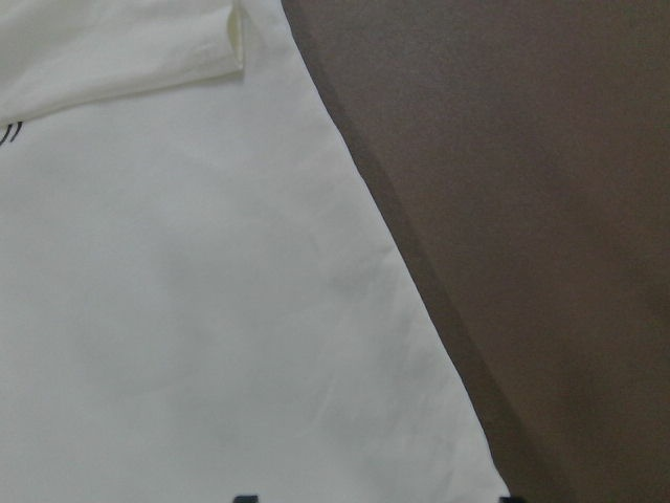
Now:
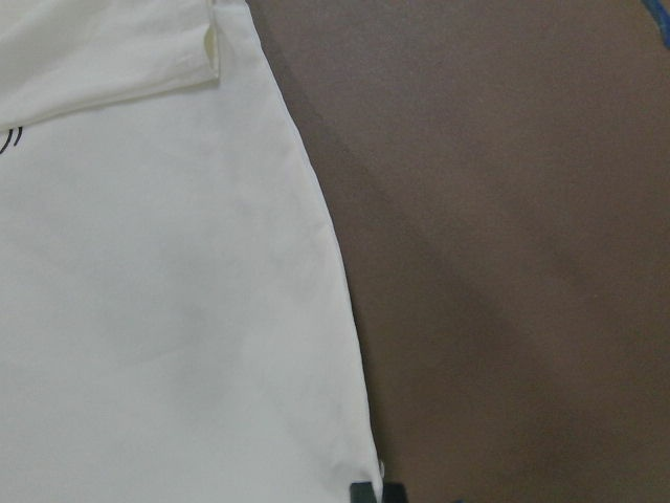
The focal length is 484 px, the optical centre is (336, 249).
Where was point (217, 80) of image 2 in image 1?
[241, 72]
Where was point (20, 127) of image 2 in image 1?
[20, 122]
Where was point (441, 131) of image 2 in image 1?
[503, 141]
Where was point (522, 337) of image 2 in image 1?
[601, 389]
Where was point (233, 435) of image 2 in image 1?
[251, 490]
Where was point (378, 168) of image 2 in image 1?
[428, 181]
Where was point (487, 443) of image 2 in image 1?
out of view
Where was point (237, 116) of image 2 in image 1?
[264, 116]
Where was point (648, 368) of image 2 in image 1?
out of view
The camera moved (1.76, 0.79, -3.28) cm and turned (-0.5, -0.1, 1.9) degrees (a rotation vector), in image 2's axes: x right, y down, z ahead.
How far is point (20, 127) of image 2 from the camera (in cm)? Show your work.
Same point in image 1: (20, 122)
Lens distortion: small
Without the rotation = (20, 122) rotated by (0.5, 0.1, -1.9) degrees = (16, 128)
Shift in x = 16 − 20 = -4 px, too small to triangulate
Estimated depth ≈ 28.2 cm
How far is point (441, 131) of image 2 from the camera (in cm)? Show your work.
Same point in image 1: (503, 141)
Lens distortion: small
Without the rotation = (503, 141) rotated by (0.5, 0.1, -1.9) degrees = (501, 131)
Shift in x = 501 − 441 = 60 px
Pixels from centre = 501 − 336 = 165 px
Depth = (focal length × move right − pixels from centre × move ahead) ÷ shift = (484 × 1.76 − 165 × (-3.28)) ÷ 60 = (851.84 − (-541.2)) ÷ 60 = 1393.04 ÷ 60 = 23.2 cm
